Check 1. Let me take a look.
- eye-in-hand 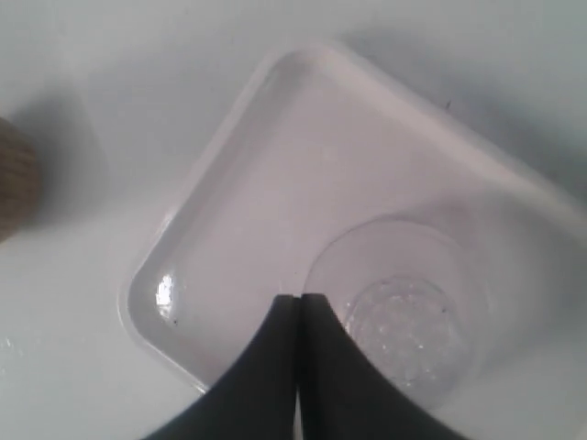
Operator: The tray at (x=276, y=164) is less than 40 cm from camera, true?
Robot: Yes.
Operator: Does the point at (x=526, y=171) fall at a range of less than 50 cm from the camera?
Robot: Yes.
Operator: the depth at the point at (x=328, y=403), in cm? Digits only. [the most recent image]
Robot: 6.9
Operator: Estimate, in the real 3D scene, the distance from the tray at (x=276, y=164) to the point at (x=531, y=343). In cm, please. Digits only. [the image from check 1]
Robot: 15.4
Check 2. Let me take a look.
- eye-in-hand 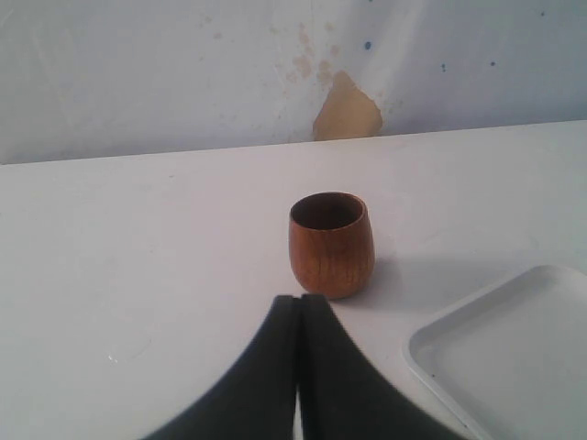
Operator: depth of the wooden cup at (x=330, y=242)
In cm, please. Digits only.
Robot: 35.9
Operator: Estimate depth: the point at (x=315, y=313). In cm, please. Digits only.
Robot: 10.4
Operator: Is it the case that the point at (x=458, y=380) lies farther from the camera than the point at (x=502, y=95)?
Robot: No.
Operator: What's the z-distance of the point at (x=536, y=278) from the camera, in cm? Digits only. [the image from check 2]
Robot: 37.8
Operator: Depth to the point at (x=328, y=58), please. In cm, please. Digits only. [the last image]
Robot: 66.7
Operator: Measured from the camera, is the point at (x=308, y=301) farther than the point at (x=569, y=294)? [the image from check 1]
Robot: No.
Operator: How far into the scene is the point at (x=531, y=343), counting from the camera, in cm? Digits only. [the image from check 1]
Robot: 22.1
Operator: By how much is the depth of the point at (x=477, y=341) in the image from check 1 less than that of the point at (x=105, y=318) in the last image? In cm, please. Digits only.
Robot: 19.3
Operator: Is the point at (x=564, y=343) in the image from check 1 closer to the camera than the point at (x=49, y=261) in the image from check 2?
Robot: Yes.
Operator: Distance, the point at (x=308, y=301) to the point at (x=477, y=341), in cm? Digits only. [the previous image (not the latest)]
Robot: 15.0
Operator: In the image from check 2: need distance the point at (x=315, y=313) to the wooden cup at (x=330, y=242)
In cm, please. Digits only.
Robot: 25.6
